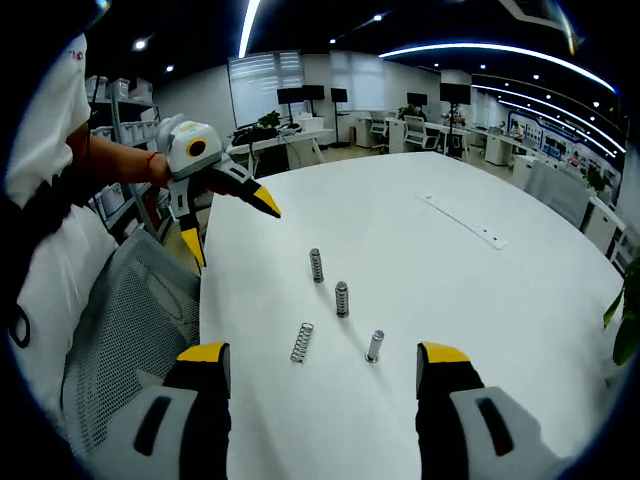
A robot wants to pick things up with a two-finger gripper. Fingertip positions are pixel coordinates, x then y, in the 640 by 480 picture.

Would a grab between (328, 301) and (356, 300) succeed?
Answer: Yes

